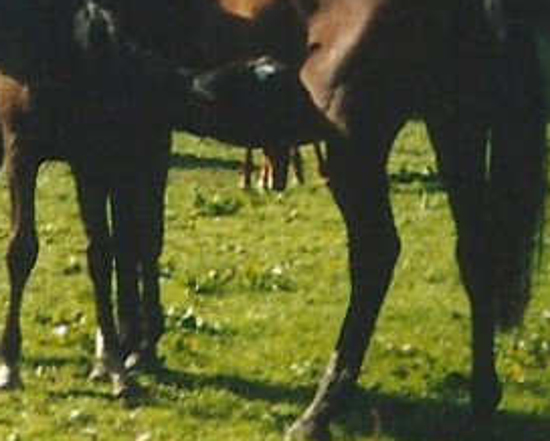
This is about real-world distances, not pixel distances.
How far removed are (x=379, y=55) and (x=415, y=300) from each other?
281cm

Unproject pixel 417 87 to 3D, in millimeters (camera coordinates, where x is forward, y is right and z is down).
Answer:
(8436, 583, -542)

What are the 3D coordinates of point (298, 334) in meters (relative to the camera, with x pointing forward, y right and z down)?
(10.18, 0.11, 0.56)

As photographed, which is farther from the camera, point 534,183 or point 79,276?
point 79,276

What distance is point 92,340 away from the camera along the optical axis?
9933 millimetres

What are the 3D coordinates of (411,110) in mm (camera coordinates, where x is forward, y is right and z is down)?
(8502, 562, -454)

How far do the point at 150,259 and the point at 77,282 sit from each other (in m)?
1.60

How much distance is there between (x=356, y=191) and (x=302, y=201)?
5.39m

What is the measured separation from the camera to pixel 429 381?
30.6ft

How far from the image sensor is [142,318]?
9656mm

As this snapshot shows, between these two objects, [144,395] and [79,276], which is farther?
[79,276]

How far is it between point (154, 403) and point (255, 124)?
137 cm

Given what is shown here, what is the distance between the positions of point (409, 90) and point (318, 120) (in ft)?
1.29

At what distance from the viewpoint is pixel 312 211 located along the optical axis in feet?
44.2

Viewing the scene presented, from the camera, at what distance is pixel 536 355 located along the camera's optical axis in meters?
9.64

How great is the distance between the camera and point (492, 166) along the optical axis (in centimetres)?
857

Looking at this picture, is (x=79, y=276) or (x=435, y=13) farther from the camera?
(x=79, y=276)

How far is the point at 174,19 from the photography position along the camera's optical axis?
31.0 ft

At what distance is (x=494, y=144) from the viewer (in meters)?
8.56

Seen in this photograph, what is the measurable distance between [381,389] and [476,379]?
24.9 inches

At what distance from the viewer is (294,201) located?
13.8 m
